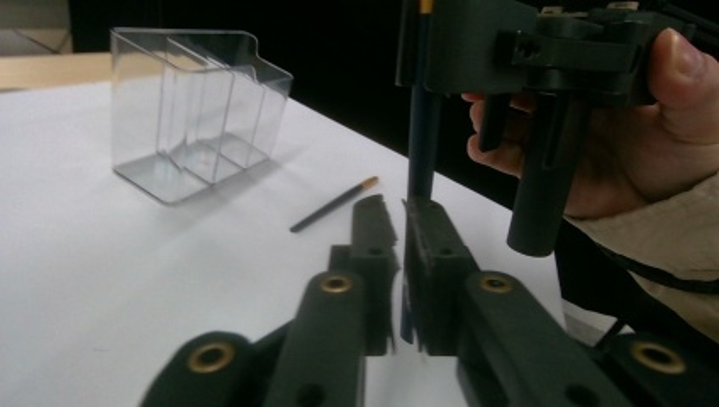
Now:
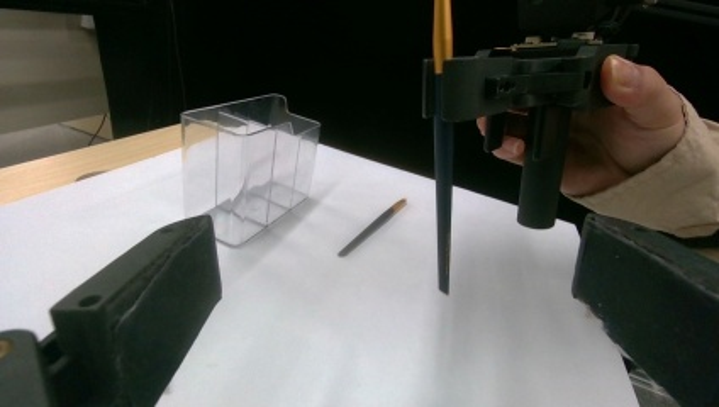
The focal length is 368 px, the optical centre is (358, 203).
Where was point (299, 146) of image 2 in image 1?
[263, 97]
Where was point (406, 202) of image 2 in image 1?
[377, 181]
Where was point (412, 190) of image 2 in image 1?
[387, 169]
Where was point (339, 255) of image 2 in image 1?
[292, 230]
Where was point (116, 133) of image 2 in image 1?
[76, 52]
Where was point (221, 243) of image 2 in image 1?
[152, 197]
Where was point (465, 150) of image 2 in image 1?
[450, 134]
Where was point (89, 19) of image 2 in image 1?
out of view
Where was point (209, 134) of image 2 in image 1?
[151, 63]
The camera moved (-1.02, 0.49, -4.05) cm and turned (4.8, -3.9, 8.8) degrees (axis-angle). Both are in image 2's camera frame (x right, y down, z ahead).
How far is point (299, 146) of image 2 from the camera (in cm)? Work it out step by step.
Match in image 1: (263, 97)
Lens distortion: small
With the camera's turn undone = (263, 97) rotated by (-4.8, 3.9, -8.8) degrees = (279, 144)
Disparity in x = 279 - 299 = -20 px
Pixels from centre = 279 - 358 = -79 px
Depth = (focal length * move right - pixels from centre * move ahead) / disparity = (368 * (-1.02) - (-79) * (-4.05)) / (-20) = (-375.36 - 319.95) / (-20) = -695.31 / (-20) = 34.8 cm
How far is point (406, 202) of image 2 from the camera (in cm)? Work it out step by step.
Match in image 1: (377, 181)
Lens distortion: small
With the camera's turn undone = (377, 181) rotated by (-4.8, 3.9, -8.8) degrees = (401, 207)
Disparity in x = 401 - 406 = -5 px, too small to triangulate
Estimated depth ~ 43.9 cm
